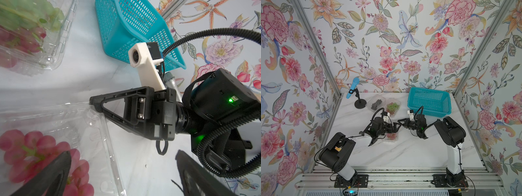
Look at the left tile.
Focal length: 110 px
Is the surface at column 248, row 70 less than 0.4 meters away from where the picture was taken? No.
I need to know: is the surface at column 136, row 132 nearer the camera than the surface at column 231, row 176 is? Yes.
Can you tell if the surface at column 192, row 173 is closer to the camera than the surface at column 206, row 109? Yes.
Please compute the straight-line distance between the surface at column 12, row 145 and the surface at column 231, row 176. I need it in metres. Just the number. 0.285
